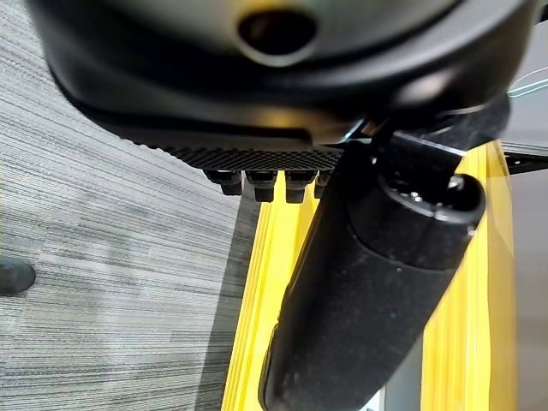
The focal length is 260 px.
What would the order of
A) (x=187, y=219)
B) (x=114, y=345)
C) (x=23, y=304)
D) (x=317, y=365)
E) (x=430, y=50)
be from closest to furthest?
1. (x=430, y=50)
2. (x=317, y=365)
3. (x=23, y=304)
4. (x=114, y=345)
5. (x=187, y=219)

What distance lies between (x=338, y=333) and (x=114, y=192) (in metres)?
0.621

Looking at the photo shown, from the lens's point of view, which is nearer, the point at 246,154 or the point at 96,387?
the point at 246,154

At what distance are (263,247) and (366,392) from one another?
0.519 m

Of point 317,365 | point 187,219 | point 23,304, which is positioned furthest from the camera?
point 187,219

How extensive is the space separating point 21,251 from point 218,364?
1.591ft

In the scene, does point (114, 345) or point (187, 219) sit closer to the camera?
point (114, 345)

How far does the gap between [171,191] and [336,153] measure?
626 millimetres

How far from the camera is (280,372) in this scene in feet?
0.237

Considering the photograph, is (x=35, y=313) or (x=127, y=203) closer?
(x=35, y=313)

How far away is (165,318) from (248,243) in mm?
283

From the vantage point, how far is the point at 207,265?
675mm

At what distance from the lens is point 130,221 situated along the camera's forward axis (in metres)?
0.565

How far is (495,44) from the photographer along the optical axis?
0.044 metres

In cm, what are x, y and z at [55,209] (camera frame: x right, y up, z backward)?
(-43.1, 1.3, -48.5)

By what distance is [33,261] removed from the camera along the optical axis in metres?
0.459

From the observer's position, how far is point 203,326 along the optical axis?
65.3 cm

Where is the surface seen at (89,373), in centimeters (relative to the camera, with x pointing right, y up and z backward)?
(-37.9, -30.3, -49.9)

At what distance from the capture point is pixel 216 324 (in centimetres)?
67.6

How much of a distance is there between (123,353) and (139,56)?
25.98 inches

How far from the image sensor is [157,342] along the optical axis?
58.1 centimetres

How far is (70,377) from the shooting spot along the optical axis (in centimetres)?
47.9

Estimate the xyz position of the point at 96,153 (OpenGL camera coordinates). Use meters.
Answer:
(-0.390, 0.128, -0.535)
